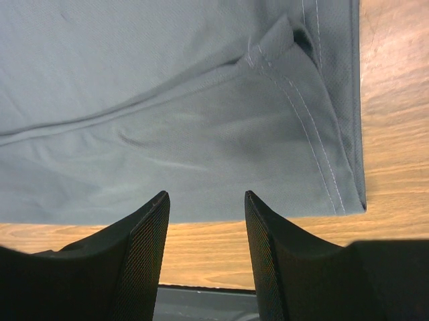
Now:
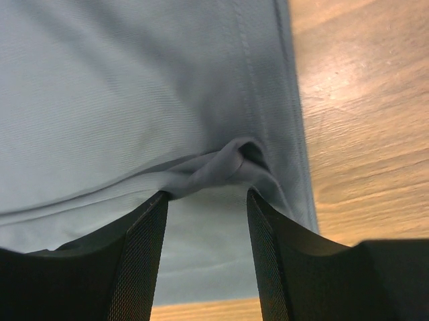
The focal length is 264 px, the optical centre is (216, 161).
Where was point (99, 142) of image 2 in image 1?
[156, 43]
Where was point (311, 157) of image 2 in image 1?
[364, 55]
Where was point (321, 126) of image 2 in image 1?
[379, 18]
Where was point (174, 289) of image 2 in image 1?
[212, 208]
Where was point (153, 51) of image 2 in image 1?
out of view
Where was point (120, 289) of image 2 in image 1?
on the gripper
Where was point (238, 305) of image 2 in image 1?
hidden
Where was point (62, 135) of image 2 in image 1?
[124, 36]
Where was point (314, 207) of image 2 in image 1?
[360, 117]
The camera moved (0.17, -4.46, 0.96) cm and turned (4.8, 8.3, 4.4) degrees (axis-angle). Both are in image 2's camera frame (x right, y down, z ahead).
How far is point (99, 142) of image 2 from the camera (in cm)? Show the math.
Match in image 1: (156, 43)
Lens distortion: small
With the camera's turn undone = (156, 43) rotated by (-4.8, -8.3, -4.4) degrees = (109, 70)
Disparity in y = 70 - 142 = -72 px
Pixels from centre = 70 - 161 = -91 px
Depth = (focal length * move down - pixels from centre * move ahead) / disparity = (264 * (-4.46) - (-91) * 0.96) / (-72) = (-1177.44 - (-87.36)) / (-72) = -1090.08 / (-72) = 15.1 cm
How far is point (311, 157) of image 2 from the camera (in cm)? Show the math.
Match in image 1: (364, 55)
Lens distortion: small
With the camera's turn undone = (364, 55) rotated by (-4.8, -8.3, -4.4) degrees = (307, 77)
Disparity in y = 77 - 157 = -80 px
Pixels from centre = 77 - 161 = -84 px
Depth = (focal length * move down - pixels from centre * move ahead) / disparity = (264 * (-4.46) - (-84) * 0.96) / (-80) = (-1177.44 - (-80.64)) / (-80) = -1096.8 / (-80) = 13.7 cm
